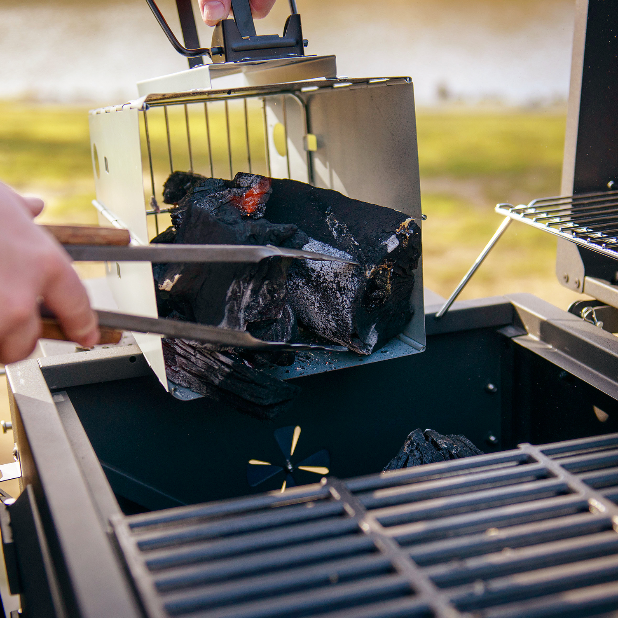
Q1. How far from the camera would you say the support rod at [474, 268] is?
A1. About 79.5 centimeters.

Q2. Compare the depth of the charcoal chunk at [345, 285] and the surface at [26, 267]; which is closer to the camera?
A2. The surface at [26, 267] is the nearer one.

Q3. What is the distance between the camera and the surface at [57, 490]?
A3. 54.1 centimeters or so.

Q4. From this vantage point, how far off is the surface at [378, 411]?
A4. Around 80.4 centimeters.

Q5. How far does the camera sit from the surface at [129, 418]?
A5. Roughly 73.5 centimeters from the viewpoint.

